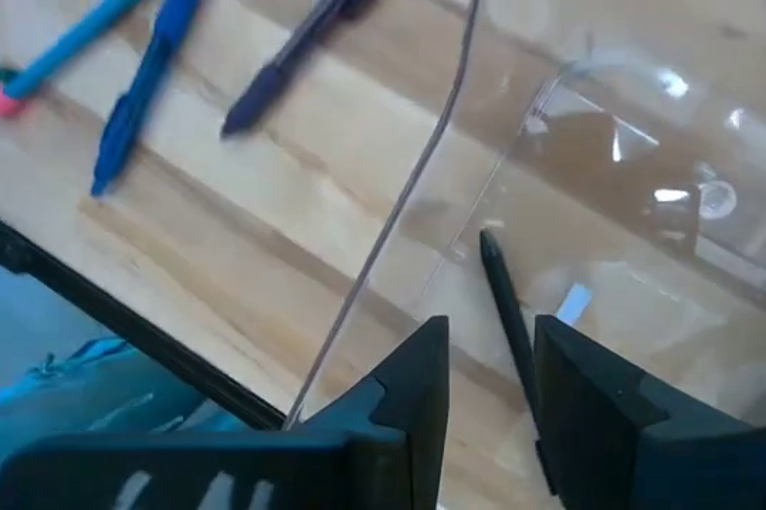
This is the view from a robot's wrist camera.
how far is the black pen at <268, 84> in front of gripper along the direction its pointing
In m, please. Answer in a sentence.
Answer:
In the gripper's forward direction, the gap from the tips to the black pen at <268, 84> measures 0.131 metres.
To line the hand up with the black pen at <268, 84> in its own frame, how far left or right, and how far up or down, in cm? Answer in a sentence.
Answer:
To line the gripper up with the black pen at <268, 84> in its own frame, it should move 9.6 centimetres left and 5.6 centimetres up.
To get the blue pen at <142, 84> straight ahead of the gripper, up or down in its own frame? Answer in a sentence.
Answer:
In gripper coordinates, the vertical direction toward the blue pen at <142, 84> is up.
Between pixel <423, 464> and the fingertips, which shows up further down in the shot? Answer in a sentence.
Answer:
Pixel <423, 464> is further down in the shot.
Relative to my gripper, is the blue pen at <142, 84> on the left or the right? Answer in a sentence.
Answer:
The side of the gripper that the blue pen at <142, 84> is on is the left.
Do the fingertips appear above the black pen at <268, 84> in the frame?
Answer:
No.
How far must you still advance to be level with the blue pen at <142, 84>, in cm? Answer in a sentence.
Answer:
Ignoring sideways offset, the blue pen at <142, 84> is ahead of the fingertips along the gripper's pointing direction by 14.7 centimetres.
